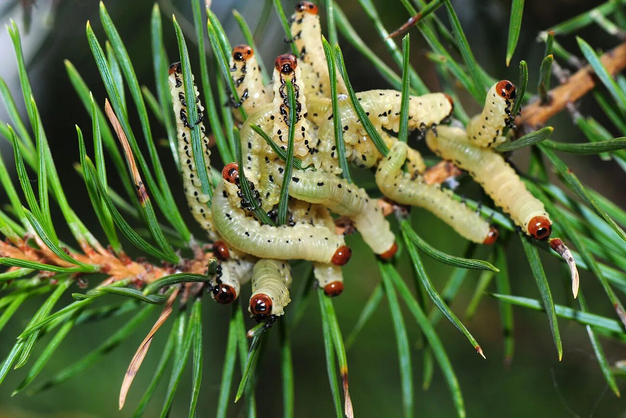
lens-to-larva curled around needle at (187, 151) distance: 8.2 cm
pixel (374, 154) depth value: 8.6 cm
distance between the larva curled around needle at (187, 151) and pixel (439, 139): 3.2 cm
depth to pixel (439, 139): 9.0 cm
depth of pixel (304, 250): 7.9 cm
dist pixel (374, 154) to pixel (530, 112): 2.5 cm
